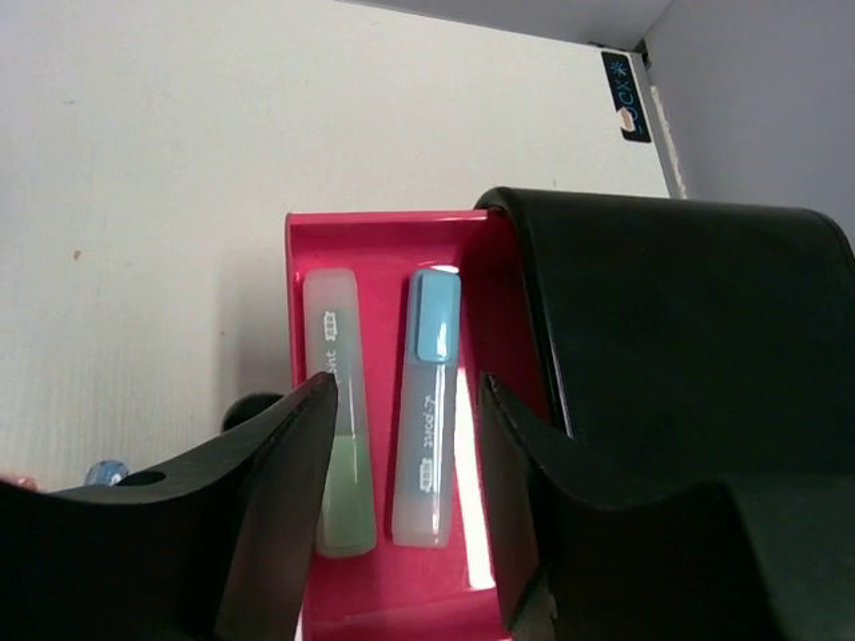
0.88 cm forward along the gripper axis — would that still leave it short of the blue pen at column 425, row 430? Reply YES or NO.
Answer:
YES
